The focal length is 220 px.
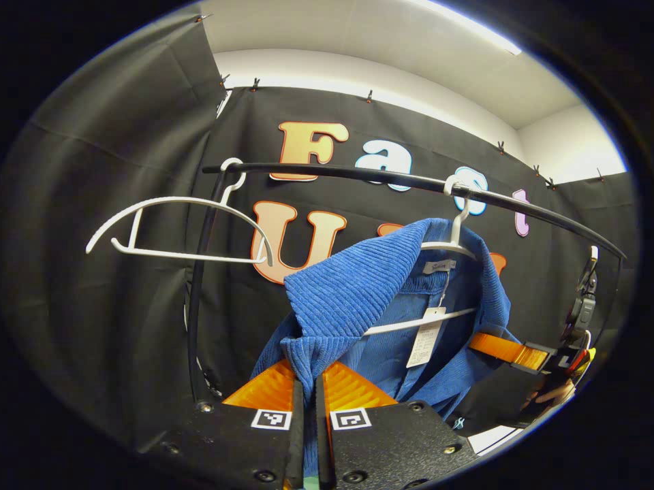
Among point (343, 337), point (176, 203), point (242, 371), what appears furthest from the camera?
point (242, 371)

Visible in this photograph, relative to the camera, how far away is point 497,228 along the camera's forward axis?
801 mm

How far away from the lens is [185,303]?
0.705 metres

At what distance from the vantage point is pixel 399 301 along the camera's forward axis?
209 millimetres

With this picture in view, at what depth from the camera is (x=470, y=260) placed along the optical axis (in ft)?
0.759

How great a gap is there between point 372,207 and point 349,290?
65.1 centimetres

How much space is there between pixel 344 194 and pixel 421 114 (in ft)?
2.209

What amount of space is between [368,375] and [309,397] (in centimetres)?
15.3

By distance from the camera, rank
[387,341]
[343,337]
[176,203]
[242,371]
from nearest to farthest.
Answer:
1. [343,337]
2. [387,341]
3. [176,203]
4. [242,371]

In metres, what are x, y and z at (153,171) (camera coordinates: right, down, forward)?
(-0.525, -0.261, 0.475)

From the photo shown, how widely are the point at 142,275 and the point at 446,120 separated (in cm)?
159.7

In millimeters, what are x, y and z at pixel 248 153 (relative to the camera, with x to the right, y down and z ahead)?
(-301, -414, 752)

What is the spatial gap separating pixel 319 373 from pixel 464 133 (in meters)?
1.281

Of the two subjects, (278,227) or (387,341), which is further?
(278,227)

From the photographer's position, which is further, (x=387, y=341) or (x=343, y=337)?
(x=387, y=341)

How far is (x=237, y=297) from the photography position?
77.1cm

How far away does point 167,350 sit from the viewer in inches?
22.88

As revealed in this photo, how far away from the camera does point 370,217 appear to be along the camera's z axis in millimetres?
731

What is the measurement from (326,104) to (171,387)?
60.52 inches

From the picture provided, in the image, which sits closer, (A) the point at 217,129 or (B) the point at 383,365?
(B) the point at 383,365

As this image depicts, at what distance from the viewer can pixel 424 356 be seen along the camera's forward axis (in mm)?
217

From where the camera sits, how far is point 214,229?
74.9 cm

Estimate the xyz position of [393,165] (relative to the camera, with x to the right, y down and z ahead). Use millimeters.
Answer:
(260, -349, 764)
